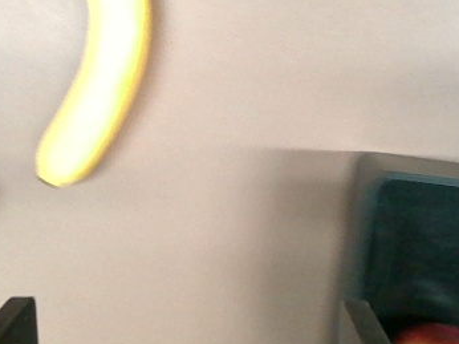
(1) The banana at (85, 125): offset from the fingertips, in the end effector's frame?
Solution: 84 millimeters to the left / 50 millimeters up / 197 millimeters forward
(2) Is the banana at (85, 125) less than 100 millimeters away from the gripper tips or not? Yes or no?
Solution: no
